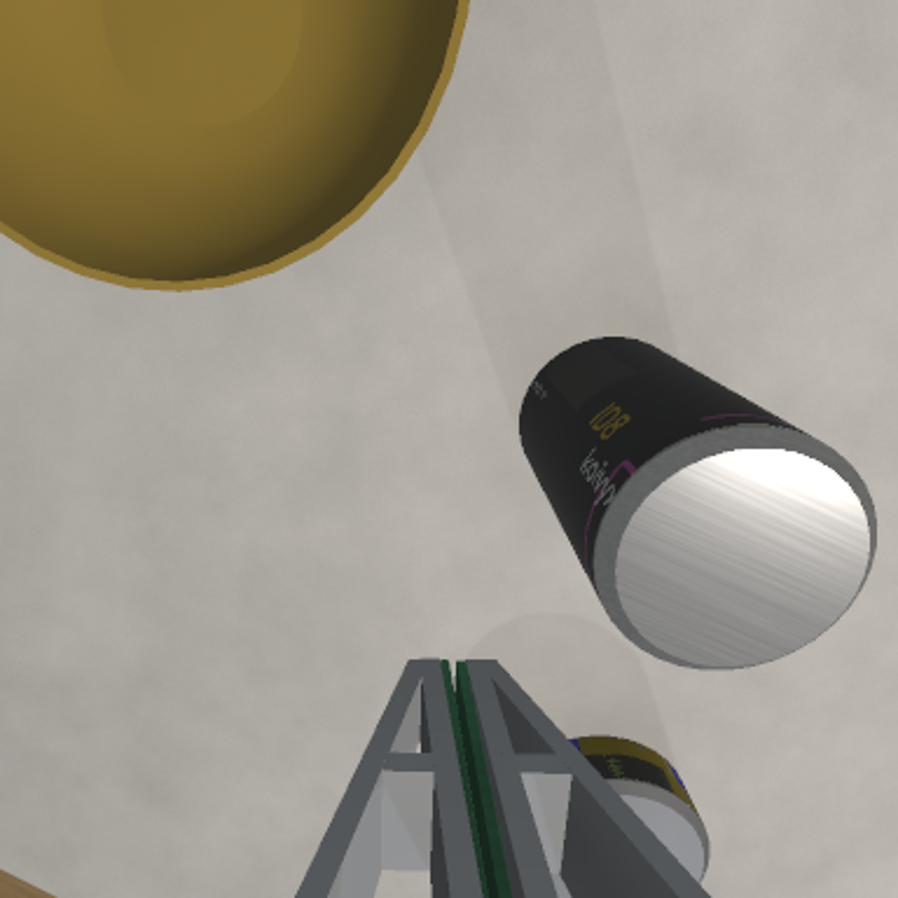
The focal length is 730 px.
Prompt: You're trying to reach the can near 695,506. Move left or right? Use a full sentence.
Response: Relative to the end effector, the can near 695,506 falls on the right.

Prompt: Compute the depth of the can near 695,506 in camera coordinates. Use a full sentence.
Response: The can near 695,506 sits 17 cm from the camera.

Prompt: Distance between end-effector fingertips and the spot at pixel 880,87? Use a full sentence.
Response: The gap from the gripper tips to the spot at pixel 880,87 is around 27 cm.

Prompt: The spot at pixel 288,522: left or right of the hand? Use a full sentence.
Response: Measured against the claw, the spot at pixel 288,522 lies left.

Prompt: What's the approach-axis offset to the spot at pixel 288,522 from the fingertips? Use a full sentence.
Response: Along the tool axis, the spot at pixel 288,522 sits beyond the tool tip by 21 cm.

